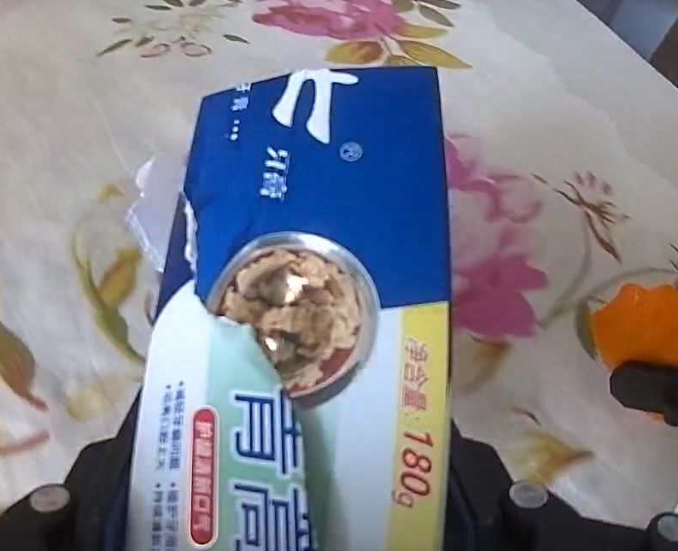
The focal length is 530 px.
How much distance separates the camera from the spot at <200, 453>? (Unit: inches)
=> 3.0 in
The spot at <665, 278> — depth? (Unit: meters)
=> 0.235 m
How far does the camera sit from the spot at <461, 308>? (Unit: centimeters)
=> 19.6 cm
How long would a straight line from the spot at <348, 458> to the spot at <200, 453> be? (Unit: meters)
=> 0.023 m
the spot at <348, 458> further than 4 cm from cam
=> yes
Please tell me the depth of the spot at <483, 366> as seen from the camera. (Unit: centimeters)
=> 18.6 cm
